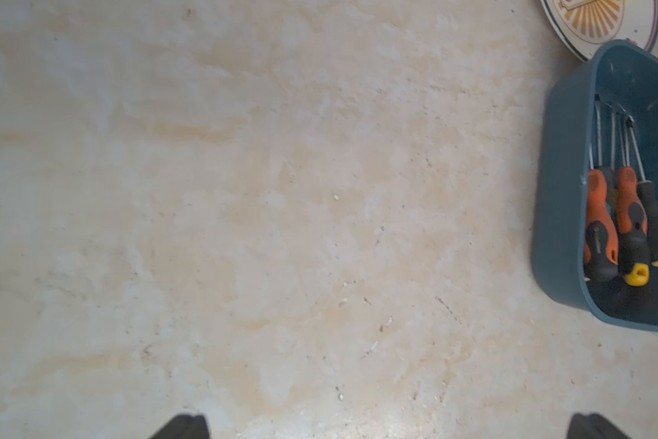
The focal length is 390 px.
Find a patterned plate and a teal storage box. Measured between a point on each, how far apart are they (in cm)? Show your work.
Patterned plate: pixel (592, 19), depth ≈ 43.1 cm
Teal storage box: pixel (631, 79), depth ≈ 40.8 cm
Gap across the image ≈ 7.4 cm
Depth gap = 43.1 - 40.8 = 2.3 cm
Total distance = √(gap across the image² + depth gap²) = √(7.4² + 2.3²) = 7.7 cm
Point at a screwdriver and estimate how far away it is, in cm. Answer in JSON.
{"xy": [635, 258], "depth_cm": 37.1}
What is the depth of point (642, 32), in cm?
45.5
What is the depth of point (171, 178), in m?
0.259
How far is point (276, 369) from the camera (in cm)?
27.6
